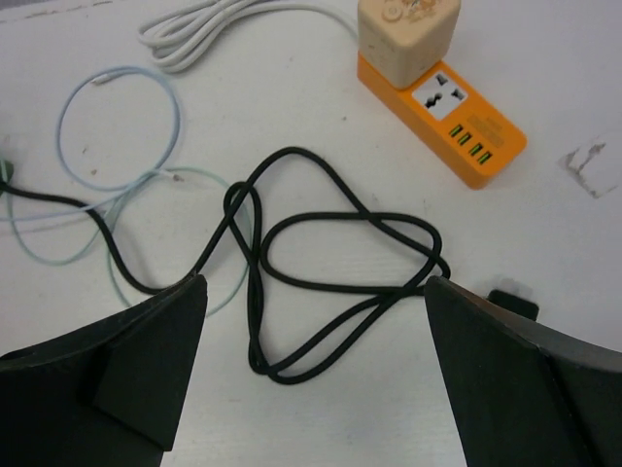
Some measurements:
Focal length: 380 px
required lateral move for the orange power strip at <445, 112>: right
required lateral move for the beige cube plug at <404, 34>: right
gripper advance to level with the orange power strip at <445, 112> (inches): 7.6
